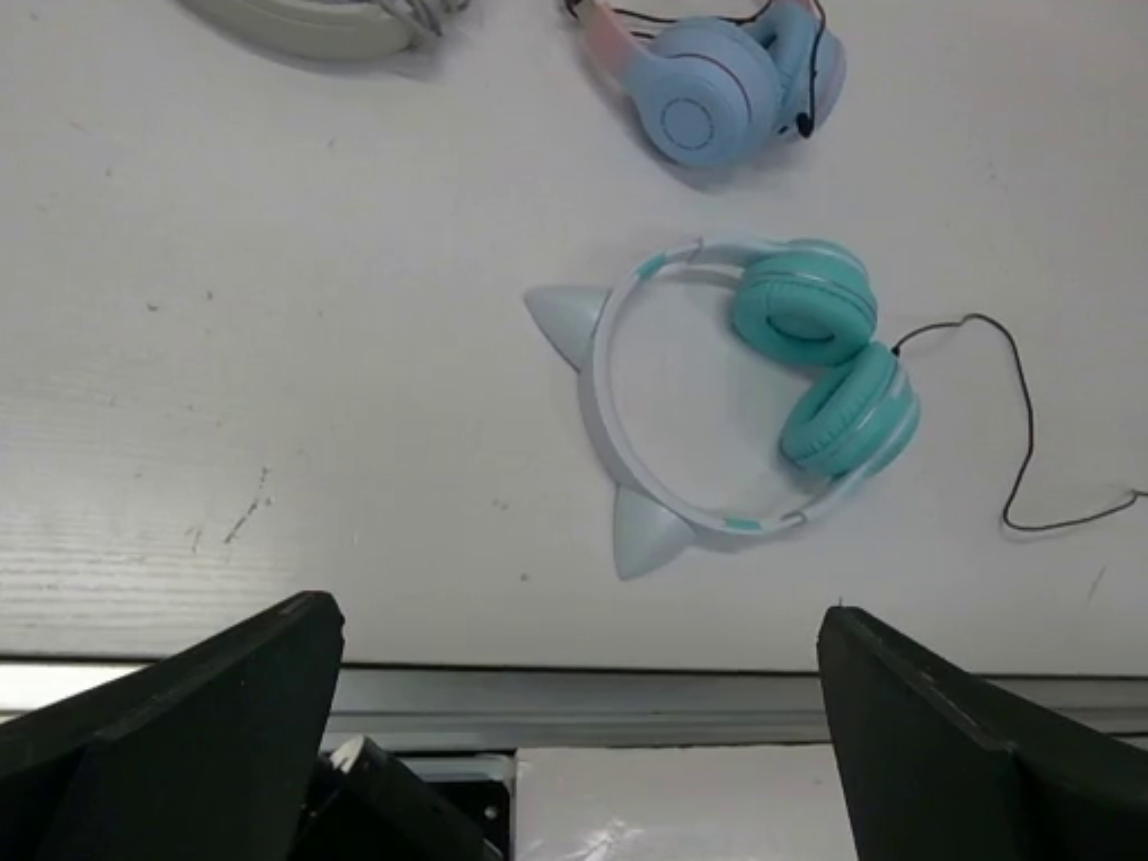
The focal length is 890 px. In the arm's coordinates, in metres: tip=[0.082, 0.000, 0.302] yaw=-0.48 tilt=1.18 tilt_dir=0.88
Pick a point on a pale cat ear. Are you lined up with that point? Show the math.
Pale cat ear: pixel (562, 307)
Spot straight below the gripper: (311, 689)
Offset right in the picture ≈ 0.119 m
Offset up in the picture ≈ 0.219 m
Picture right, in the arm's axes = (cos(yaw), sin(yaw)) = (cos(-0.48), sin(-0.48)) = (0.887, -0.462)
Picture up, in the arm's axes = (-sin(yaw), cos(yaw)) = (0.462, 0.887)
Move = offset right × picture right + offset up × picture up = 0.119 × (0.887, -0.462) + 0.219 × (0.462, 0.887) = (0.207, 0.139) m
New position = tip + move = (0.082, 0.000) + (0.207, 0.139) = (0.289, 0.139) m
Length of the move = √(0.207² + 0.139²) = 0.249 m
Lined up (within 0.02 m)? 0.249 ≥ 0.02, so no
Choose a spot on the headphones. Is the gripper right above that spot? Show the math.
Headphones: pixel (804, 307)
Spot straight below the gripper: (311, 689)
Offset right in the picture ≈ 0.246 m
Offset up in the picture ≈ 0.221 m
Picture right, in the arm's axes = (cos(yaw), sin(yaw)) = (cos(-0.48), sin(-0.48)) = (0.887, -0.462)
Picture up, in the arm's axes = (-sin(yaw), cos(yaw)) = (0.462, 0.887)
Move = offset right × picture right + offset up × picture up = 0.246 × (0.887, -0.462) + 0.221 × (0.462, 0.887) = (0.320, 0.082) m
New position = tip + move = (0.082, 0.000) + (0.320, 0.082) = (0.402, 0.082) m
Length of the move = √(0.320² + 0.082²) = 0.330 m
Lined up (within 0.02 m)? 0.330 ≥ 0.02, so no
